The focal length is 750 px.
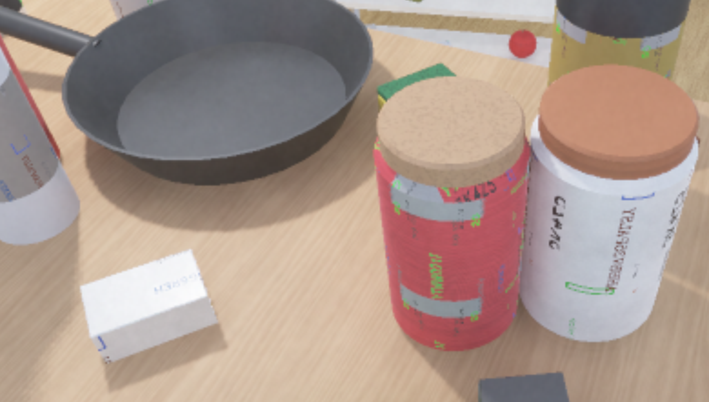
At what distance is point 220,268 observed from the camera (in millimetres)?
513

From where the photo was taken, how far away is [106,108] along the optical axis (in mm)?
635

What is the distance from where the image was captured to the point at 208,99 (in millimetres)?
649

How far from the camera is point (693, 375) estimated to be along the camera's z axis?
40.9 cm

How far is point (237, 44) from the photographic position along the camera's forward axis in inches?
27.82

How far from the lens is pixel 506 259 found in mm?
393
